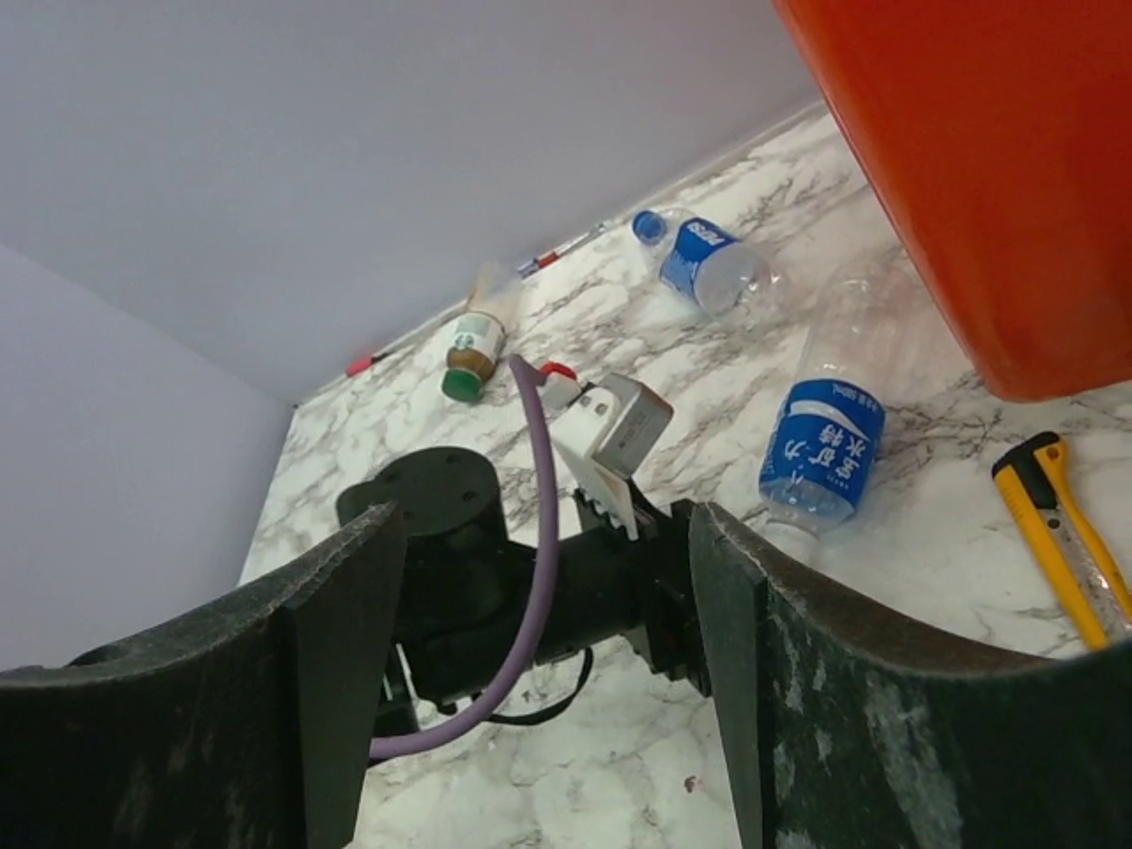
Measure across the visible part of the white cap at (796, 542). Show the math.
Real size ≈ 3.4 cm
Opposite edges: (767, 525), (814, 553)
Size in pixels = √((814 − 767)² + (553 − 525)²) = 55 px
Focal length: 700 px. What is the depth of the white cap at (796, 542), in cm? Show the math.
Distance = focal length × real size / size in pixels = 700 × 3.4 / 55 = 43.3 cm
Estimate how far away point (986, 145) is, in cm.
26.7
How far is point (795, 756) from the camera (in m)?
0.078
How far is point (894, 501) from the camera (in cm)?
42.8
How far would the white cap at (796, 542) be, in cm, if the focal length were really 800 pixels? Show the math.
Distance = focal length × real size / size in pixels = 800 × 3.4 / 55 = 49.5 cm
